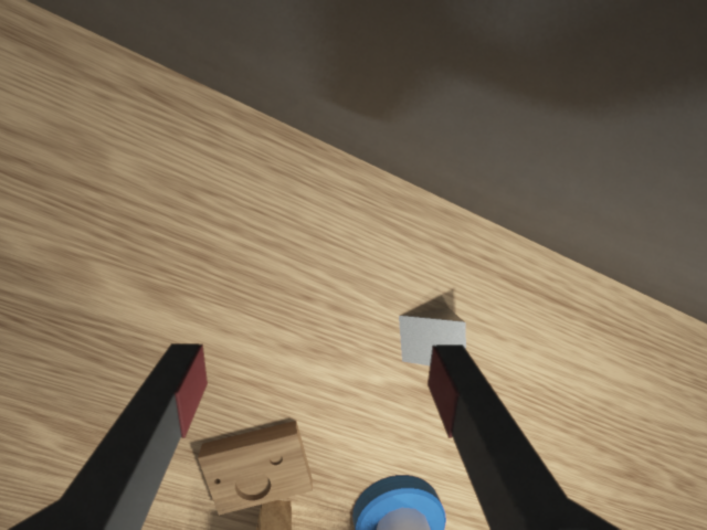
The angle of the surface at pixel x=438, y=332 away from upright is 55°.
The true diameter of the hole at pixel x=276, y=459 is 1.2cm.
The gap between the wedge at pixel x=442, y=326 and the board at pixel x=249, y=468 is 11.0cm.
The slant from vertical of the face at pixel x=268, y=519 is 0°.
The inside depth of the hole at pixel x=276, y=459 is 0.4cm.
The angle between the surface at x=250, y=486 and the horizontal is 0°.
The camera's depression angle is 72°.
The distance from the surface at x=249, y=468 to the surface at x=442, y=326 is 20.9cm.
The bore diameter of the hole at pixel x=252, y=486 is 3.2cm.
